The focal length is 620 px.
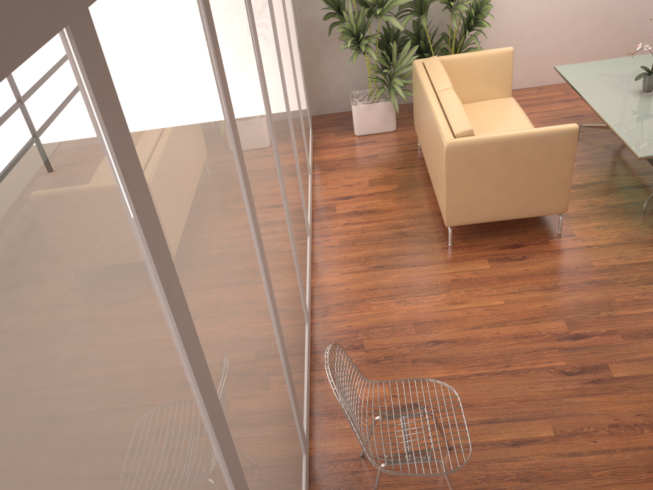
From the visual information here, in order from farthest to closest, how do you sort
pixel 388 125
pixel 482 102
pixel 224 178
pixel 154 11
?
pixel 388 125
pixel 482 102
pixel 224 178
pixel 154 11

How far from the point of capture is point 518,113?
17.5 feet

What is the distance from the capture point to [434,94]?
4.91 metres

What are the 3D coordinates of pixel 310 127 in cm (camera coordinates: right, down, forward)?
(-16, -117, 640)

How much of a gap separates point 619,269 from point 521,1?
3.46 meters

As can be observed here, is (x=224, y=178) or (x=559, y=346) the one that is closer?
(x=224, y=178)

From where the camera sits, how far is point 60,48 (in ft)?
2.97

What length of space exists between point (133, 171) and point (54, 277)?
0.36 metres

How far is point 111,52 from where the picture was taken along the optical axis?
1.10m

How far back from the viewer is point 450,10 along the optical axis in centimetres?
581

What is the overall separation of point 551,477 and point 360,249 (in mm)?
2267

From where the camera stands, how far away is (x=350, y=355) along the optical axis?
3741 mm

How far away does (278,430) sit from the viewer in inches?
91.6

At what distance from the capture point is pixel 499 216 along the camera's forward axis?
4.46 meters

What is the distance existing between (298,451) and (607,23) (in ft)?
18.8

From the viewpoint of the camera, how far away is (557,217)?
15.5 ft

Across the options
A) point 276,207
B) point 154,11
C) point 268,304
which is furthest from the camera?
point 276,207

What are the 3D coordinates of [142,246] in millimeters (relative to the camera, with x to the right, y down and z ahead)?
(-331, 2, 1123)

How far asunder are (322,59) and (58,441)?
20.9 ft

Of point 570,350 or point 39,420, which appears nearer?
point 39,420

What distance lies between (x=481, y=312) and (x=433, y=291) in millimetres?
376

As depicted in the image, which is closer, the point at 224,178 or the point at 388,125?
the point at 224,178

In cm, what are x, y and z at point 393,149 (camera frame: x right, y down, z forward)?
(63, -90, 609)
